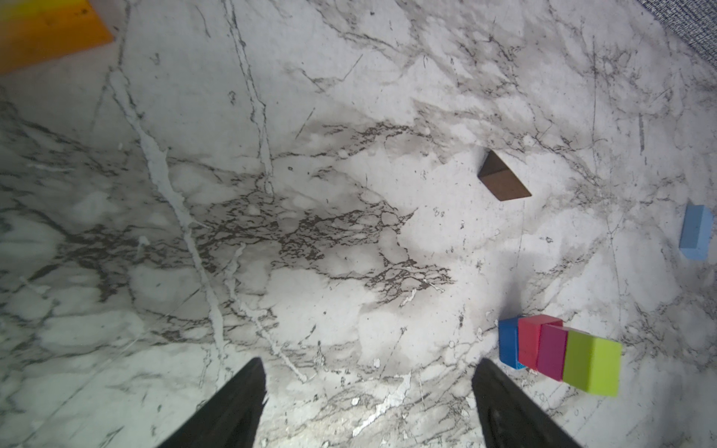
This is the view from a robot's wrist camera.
Question: After mirroring the image horizontally, which of the two has the larger x coordinate, the brown block at [496, 176] or the yellow-orange block at [71, 22]?
Answer: The yellow-orange block.

Question: To bring the yellow-orange block at [71, 22] into the middle of the view after focusing on the brown block at [496, 176], should I tell the operator to pan left or right?
Answer: Left.

Question: Reading the picture downward from its upper edge, which comes last, the yellow-orange block at [71, 22] or the brown block at [496, 176]?
Answer: The brown block.

Question: If the image is covered over from the top downward, is the brown block at [496, 176] hidden before the yellow-orange block at [71, 22]?
Answer: No.

